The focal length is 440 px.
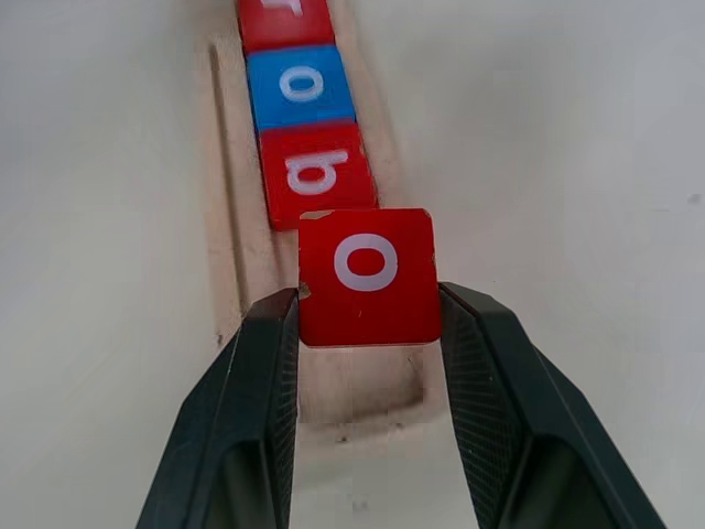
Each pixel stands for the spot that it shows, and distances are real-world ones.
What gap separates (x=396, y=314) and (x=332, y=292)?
0.048 ft

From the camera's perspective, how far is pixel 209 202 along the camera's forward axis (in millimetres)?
141

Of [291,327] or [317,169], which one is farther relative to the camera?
[317,169]

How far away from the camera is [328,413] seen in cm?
12.6

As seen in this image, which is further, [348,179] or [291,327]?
[348,179]

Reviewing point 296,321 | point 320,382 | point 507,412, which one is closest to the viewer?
point 507,412

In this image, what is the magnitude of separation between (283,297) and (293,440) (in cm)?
2.8

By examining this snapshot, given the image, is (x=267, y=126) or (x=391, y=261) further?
(x=267, y=126)

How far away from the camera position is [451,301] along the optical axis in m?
0.089

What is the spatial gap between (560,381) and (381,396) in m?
0.069

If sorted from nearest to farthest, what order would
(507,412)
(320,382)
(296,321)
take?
(507,412), (296,321), (320,382)

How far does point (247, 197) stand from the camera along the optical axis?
0.139m

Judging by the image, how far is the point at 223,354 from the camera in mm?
69

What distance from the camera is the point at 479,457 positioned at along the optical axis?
2.88 inches

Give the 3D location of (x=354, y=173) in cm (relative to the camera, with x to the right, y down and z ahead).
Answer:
(0.2, -2.8, 13.5)

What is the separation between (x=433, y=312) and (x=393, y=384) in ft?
0.138

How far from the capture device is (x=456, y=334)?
84mm

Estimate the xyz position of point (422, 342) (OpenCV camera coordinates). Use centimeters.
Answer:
(1.6, 1.7, 9.3)

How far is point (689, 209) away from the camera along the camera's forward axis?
6.27 inches

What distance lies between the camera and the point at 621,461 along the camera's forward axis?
0.190ft

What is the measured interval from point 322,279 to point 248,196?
5.6 centimetres

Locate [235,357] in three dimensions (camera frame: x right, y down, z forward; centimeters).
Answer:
(-1.8, 1.5, 6.9)

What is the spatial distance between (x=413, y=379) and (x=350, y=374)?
0.019 m
